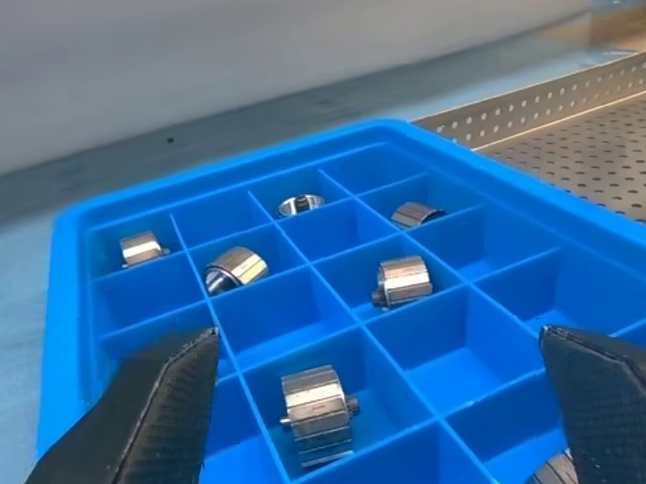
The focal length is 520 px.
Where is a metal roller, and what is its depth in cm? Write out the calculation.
Pixel: (401, 277)
Edge pixels: (378, 287), (427, 273)
Apparent span = sqrt((427 - 378)**2 + (287 - 273)**2) = 51 px
True span ~ 2.5 cm
Distance from the camera = focal length * true span / apparent span = 520 * 2.5 / 51 = 25.5 cm
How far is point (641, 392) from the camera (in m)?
0.07
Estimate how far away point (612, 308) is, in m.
0.22
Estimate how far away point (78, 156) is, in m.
0.59
